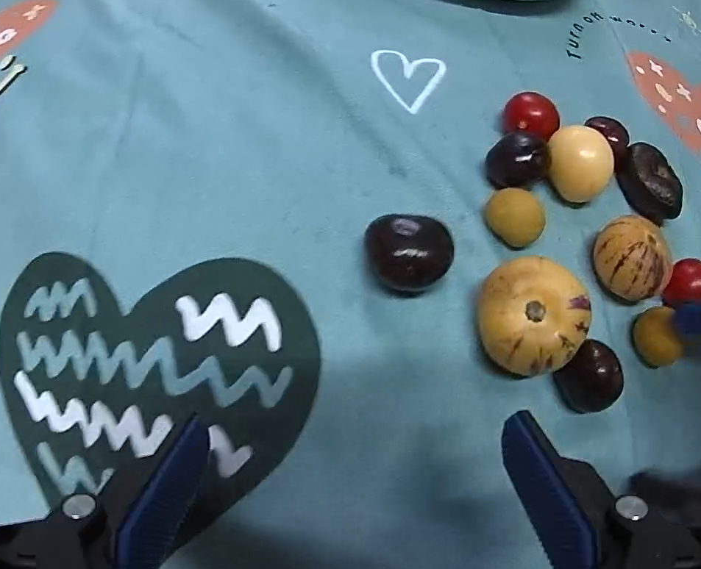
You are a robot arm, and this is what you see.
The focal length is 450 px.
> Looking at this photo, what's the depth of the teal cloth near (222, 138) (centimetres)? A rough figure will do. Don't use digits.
twenty centimetres
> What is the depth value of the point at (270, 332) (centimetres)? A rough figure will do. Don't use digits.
seventeen centimetres
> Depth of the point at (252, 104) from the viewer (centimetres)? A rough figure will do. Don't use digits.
twenty-one centimetres
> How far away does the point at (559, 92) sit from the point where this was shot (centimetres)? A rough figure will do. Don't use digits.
twenty-five centimetres
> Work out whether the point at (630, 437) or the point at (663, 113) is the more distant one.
the point at (663, 113)
